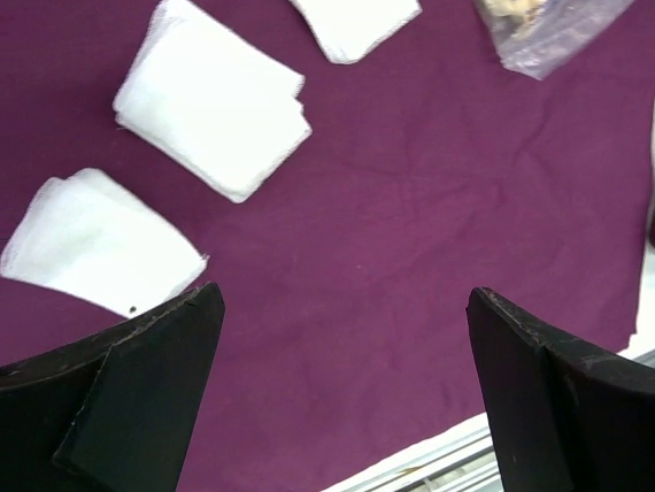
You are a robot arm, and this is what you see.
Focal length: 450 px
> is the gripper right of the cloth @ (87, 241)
yep
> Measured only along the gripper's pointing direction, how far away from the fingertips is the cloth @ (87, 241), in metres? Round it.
approximately 0.04 m
